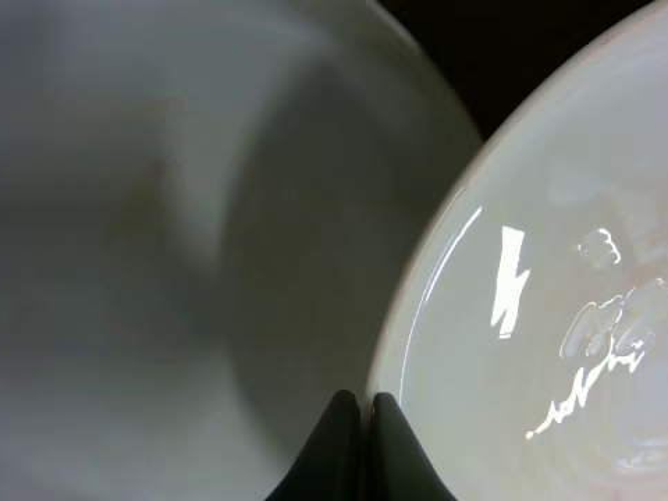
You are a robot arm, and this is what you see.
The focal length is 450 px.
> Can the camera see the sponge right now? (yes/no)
No
